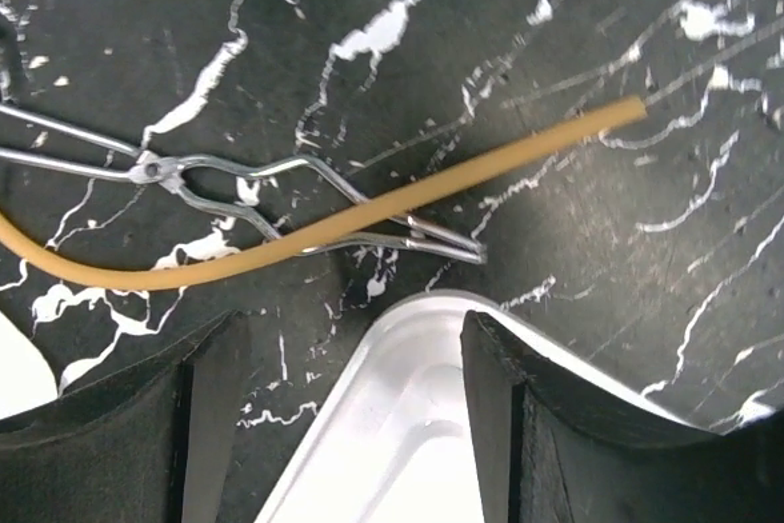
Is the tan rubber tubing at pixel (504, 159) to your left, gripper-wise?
nope
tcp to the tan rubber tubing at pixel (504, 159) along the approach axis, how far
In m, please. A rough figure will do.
0.06 meters
